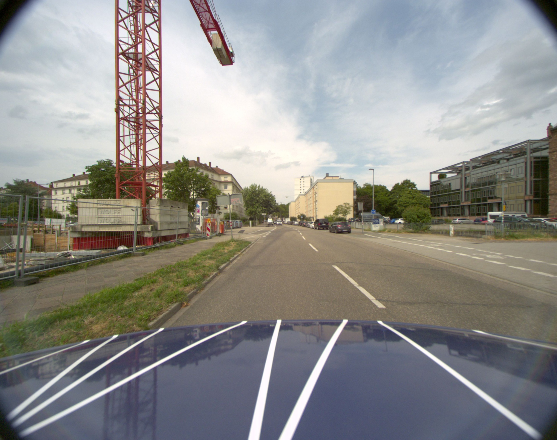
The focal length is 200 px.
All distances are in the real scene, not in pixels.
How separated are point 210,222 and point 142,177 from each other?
22.9 ft

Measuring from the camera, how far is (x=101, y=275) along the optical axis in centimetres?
559

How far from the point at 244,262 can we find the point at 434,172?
7976cm

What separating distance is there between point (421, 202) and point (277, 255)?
225ft

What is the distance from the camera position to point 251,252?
1016 centimetres

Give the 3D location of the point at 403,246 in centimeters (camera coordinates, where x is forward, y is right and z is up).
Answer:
(1126, 716, -139)

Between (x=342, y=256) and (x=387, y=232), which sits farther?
(x=387, y=232)

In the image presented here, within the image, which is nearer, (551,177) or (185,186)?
(185,186)

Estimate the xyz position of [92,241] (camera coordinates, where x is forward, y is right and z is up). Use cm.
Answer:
(1273, -1218, -125)

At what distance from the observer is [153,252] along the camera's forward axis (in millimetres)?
9154

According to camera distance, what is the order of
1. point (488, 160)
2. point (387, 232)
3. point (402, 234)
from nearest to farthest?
point (402, 234) < point (387, 232) < point (488, 160)

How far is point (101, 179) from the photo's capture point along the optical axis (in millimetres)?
25697

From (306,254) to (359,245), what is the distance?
448cm

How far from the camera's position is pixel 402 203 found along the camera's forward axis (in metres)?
62.1

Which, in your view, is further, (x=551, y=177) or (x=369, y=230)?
(x=551, y=177)

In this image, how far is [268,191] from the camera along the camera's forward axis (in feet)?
167

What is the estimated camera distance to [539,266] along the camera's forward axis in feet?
21.0

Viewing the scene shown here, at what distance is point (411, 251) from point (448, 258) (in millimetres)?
1424

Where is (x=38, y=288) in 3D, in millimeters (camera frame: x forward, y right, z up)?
(4555, -5605, -1546)

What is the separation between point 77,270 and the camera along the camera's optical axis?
19.0 feet

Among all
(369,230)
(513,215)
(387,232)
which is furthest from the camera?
(513,215)

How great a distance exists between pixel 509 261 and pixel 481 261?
3.36ft

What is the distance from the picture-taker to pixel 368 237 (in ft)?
57.1
